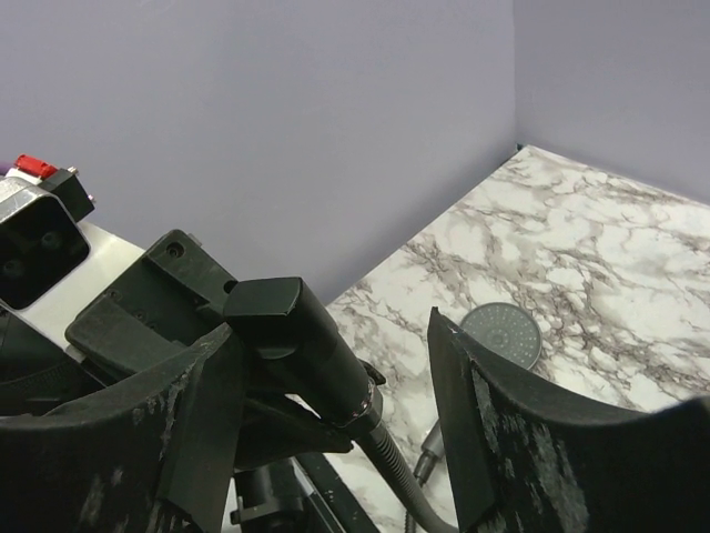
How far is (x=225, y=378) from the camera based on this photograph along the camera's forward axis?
118 millimetres

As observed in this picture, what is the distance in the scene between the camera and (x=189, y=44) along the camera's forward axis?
0.482m

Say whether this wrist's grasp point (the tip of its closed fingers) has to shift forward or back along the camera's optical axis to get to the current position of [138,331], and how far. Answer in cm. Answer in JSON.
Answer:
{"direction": "forward", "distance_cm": 3.3}

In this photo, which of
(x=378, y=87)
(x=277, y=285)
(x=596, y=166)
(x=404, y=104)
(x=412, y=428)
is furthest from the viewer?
(x=596, y=166)

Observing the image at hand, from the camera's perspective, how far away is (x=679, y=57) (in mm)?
612

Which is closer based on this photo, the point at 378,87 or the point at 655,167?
the point at 378,87

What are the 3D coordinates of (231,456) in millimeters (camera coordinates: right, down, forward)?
(-36, 53, 123)

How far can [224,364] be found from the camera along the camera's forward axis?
117mm

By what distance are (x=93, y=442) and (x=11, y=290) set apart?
157 millimetres

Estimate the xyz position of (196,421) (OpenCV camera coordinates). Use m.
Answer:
(-0.036, 0.034, 0.097)

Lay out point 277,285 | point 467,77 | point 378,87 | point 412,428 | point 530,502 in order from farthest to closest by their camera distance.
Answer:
point 467,77, point 378,87, point 412,428, point 277,285, point 530,502

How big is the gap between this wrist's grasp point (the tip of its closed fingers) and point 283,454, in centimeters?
7.4

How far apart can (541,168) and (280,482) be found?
73.6 cm

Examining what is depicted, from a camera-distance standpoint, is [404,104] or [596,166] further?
[596,166]

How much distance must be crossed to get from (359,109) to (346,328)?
13.82 inches

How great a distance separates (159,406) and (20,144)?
0.492 meters

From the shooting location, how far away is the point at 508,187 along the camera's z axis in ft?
2.790

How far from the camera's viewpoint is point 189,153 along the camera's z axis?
539 millimetres

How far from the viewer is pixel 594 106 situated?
756 mm

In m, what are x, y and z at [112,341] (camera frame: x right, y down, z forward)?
(-0.101, 0.030, 0.177)

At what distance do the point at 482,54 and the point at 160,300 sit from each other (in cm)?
74.9

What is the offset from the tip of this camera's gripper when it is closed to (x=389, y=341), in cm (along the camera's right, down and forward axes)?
(5.7, 9.6, 54.8)

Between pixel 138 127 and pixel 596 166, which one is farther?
pixel 596 166

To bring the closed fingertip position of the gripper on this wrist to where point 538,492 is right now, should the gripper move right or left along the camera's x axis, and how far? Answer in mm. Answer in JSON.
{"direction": "right", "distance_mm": 32}

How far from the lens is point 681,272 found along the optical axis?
2.086 ft

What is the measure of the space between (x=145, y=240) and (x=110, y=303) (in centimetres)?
41.5

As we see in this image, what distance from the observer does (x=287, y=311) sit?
11.3cm
